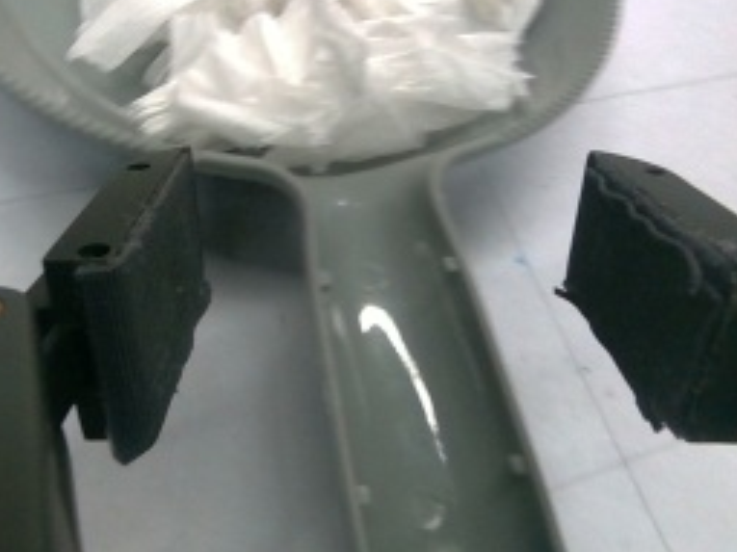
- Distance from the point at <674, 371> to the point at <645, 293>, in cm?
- approx. 1.1 centimetres
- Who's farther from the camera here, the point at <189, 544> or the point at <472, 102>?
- the point at <472, 102>
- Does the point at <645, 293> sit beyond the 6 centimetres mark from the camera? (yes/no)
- yes
